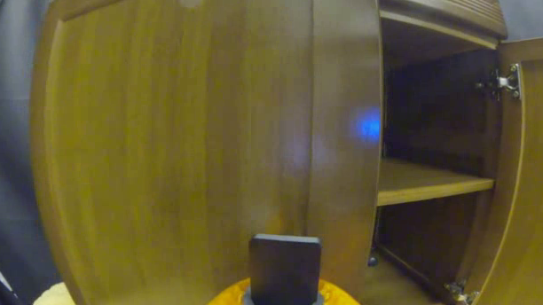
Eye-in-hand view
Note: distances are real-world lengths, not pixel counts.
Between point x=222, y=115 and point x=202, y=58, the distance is thirty-six millimetres.
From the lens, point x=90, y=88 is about one hundred fifty-two millimetres away.
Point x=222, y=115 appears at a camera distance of one hundred thirty-nine millimetres.
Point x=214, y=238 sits one hundred forty-nine millimetres from the camera.
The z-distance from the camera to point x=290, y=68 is one hundred thirty millimetres.
